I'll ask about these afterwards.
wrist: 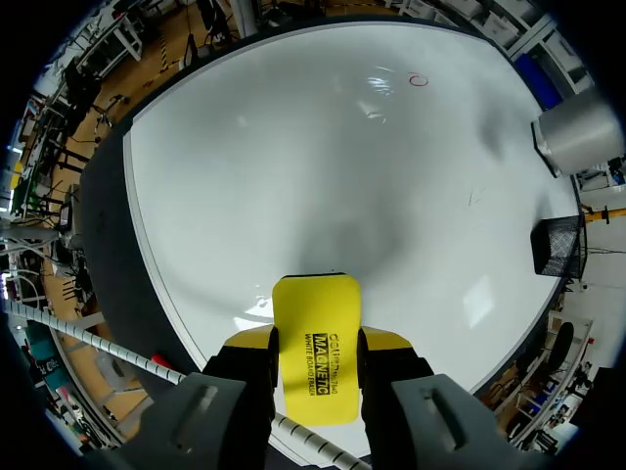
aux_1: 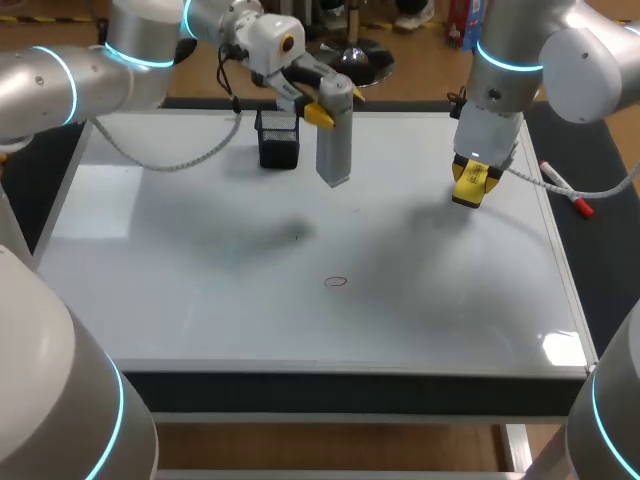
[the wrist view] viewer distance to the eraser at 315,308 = 0.101 metres
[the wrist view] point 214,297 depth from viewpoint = 0.168 metres
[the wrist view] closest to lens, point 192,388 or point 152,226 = Point 192,388
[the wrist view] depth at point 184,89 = 0.172 metres
